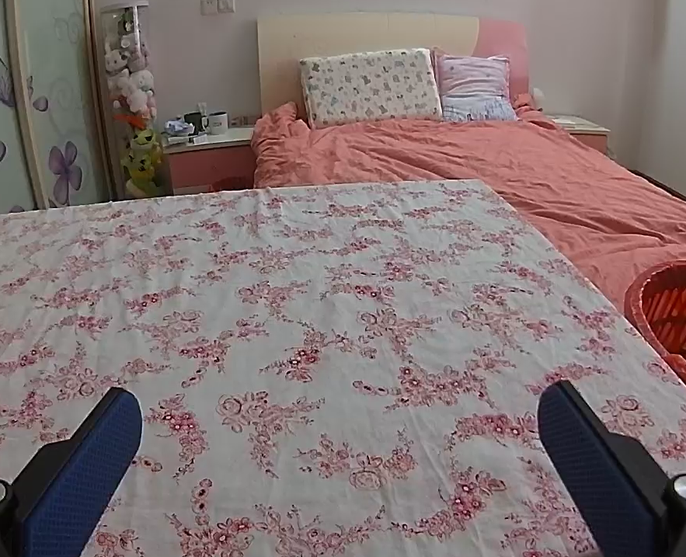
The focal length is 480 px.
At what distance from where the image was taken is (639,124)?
284.8 cm

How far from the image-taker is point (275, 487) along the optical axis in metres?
0.26

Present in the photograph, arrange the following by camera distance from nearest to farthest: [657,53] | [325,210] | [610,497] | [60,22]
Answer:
[610,497] → [325,210] → [60,22] → [657,53]

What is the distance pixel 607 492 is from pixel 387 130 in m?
2.12

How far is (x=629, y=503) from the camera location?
6.7cm

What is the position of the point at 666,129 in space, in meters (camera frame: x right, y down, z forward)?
(2.207, -0.985, 2.610)

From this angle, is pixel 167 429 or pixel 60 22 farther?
pixel 60 22

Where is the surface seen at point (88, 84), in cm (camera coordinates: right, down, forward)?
(-131.6, -98.5, 207.3)

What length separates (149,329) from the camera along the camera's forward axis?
39.0 cm

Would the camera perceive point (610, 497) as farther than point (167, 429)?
No

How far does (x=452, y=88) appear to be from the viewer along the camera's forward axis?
2297 millimetres

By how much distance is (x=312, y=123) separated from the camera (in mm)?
2149

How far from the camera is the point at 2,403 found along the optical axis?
0.29 metres

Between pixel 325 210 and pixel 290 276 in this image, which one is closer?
pixel 290 276

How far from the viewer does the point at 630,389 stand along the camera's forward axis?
1.022 ft

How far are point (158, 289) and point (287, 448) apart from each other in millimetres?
243

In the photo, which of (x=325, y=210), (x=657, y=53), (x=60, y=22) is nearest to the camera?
(x=325, y=210)

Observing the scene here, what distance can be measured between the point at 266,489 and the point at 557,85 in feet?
10.01

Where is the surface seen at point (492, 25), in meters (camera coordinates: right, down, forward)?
(0.848, -1.413, 2.333)

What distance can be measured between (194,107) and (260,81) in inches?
15.76

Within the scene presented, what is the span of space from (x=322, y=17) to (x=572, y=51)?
1.60 metres

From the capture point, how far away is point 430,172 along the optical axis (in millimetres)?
1632
